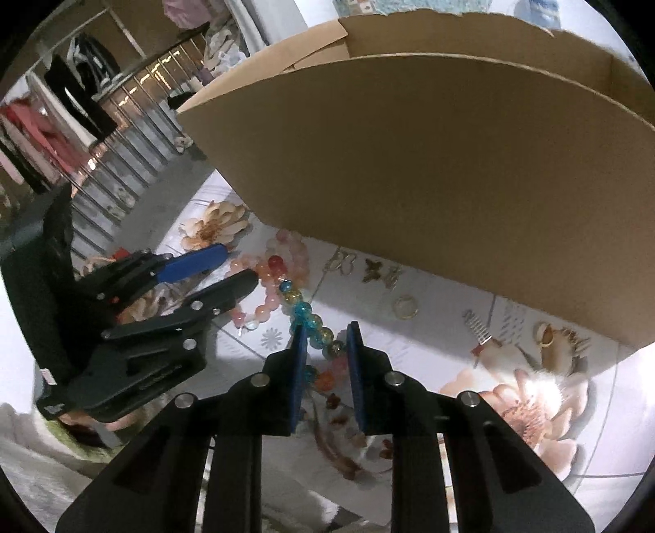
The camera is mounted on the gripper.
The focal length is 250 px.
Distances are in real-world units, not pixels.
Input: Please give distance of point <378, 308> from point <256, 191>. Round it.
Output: approximately 10 cm
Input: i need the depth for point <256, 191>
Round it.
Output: approximately 15 cm
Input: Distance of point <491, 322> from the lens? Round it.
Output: approximately 10 cm
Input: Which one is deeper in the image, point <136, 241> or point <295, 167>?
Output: point <136, 241>
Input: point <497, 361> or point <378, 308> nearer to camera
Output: point <497, 361>
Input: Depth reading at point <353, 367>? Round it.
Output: approximately 9 cm
